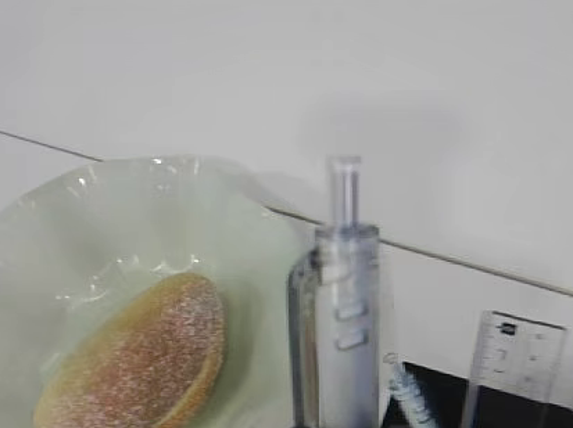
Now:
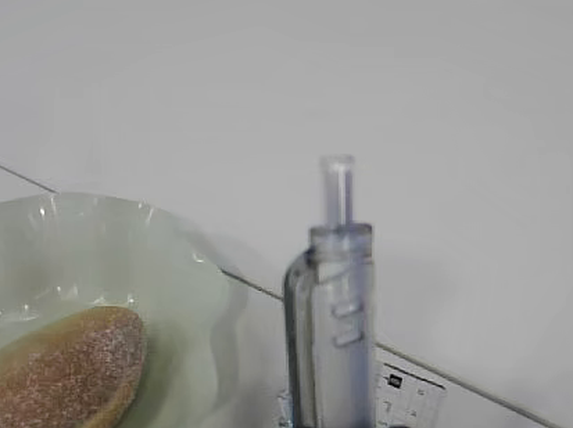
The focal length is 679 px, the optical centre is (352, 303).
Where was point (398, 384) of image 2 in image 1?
[512, 331]
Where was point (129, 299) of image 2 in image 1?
[193, 260]
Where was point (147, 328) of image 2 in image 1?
[219, 288]
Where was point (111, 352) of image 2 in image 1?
[193, 325]
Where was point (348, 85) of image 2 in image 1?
out of view
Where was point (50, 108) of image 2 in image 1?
[56, 63]
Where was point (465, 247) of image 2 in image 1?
[528, 136]
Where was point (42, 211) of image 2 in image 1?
[82, 181]
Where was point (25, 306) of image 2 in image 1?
[92, 286]
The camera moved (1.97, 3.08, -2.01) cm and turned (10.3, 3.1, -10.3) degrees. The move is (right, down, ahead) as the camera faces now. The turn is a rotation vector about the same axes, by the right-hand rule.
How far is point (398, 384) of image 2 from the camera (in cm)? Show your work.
In image 1: (512, 331)
Lens distortion: small
Without the rotation = (512, 331) rotated by (-10.3, -3.1, 10.3) degrees = (459, 480)
Shift in y = 480 - 384 = 96 px
Pixels from centre = 480 - 303 = 177 px
Depth = (focal length * move down - pixels from centre * move ahead) / shift = (679 * 3.08 - 177 * (-2.01)) / 96 = (2091.32 - (-355.77)) / 96 = 2447.09 / 96 = 25.5 cm
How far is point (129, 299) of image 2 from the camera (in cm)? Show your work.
In image 1: (193, 260)
Lens distortion: small
Without the rotation = (193, 260) rotated by (-10.3, -3.1, 10.3) degrees = (153, 350)
Shift in y = 350 - 299 = 51 px
Pixels from centre = 350 - 303 = 47 px
Depth = (focal length * move down - pixels from centre * move ahead) / shift = (679 * 3.08 - 47 * (-2.01)) / 51 = (2091.32 - (-94.47)) / 51 = 2185.79 / 51 = 42.9 cm
